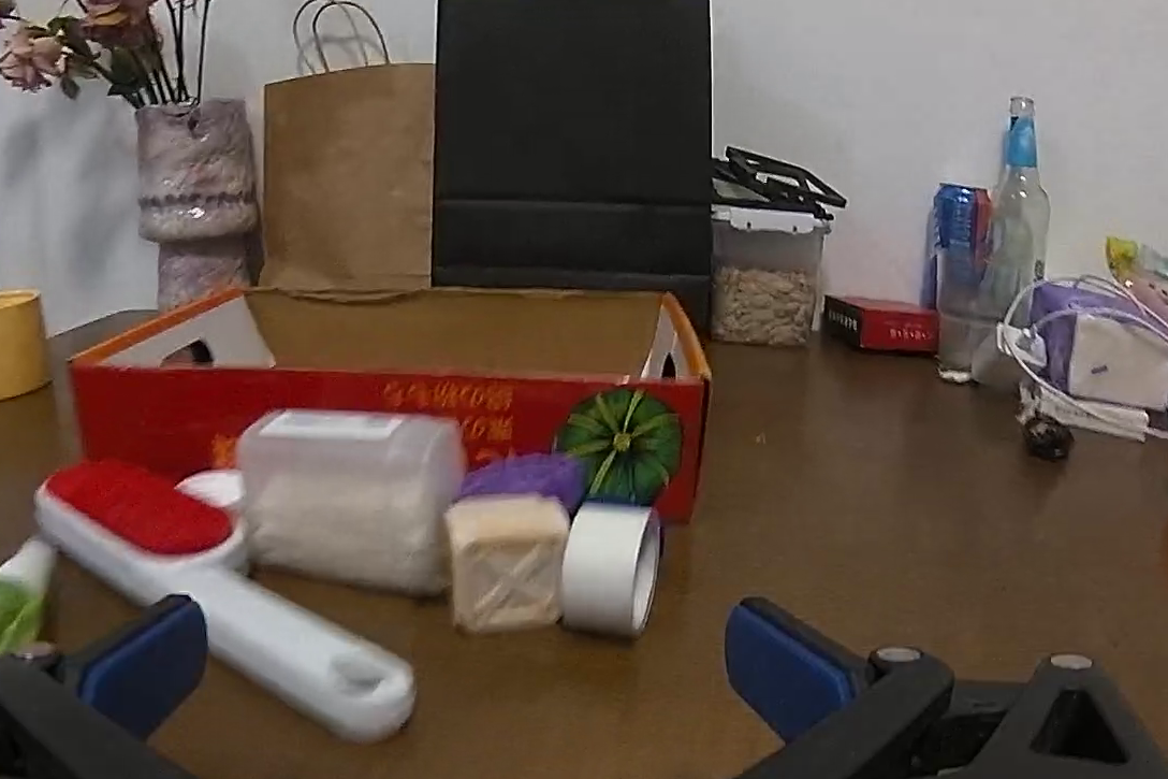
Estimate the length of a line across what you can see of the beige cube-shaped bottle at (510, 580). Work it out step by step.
True size ≈ 5.1 cm
Opposite edges: (505, 496), (514, 631)
Size in pixels = sqrt((514 - 505)^2 + (631 - 496)^2) = 135 px
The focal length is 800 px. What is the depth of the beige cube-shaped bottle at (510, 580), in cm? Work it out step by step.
Distance = focal length * true size / size in pixels = 800 * 5.1 / 135 = 30.2 cm
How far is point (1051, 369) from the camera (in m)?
0.499
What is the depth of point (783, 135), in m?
0.728
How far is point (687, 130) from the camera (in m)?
0.646
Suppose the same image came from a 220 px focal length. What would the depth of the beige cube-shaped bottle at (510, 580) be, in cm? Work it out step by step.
Distance = focal length * true size / size in pixels = 220 * 5.1 / 135 = 8.3 cm
